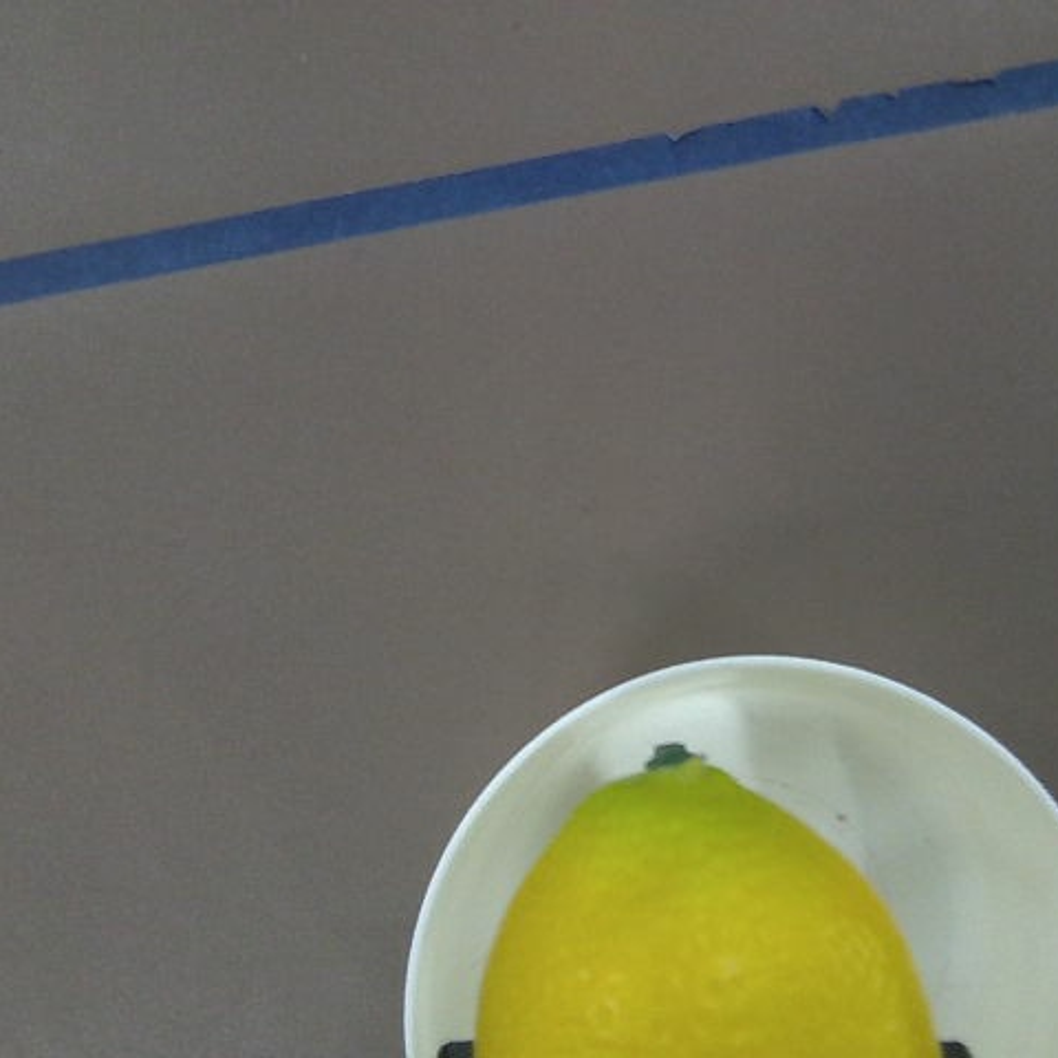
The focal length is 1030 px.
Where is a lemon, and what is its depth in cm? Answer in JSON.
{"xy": [686, 924], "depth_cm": 15.2}
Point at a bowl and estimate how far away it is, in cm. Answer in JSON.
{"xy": [986, 876], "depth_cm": 19.8}
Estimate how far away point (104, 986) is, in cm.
22.3
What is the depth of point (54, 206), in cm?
22.7
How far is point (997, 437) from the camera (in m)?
0.216
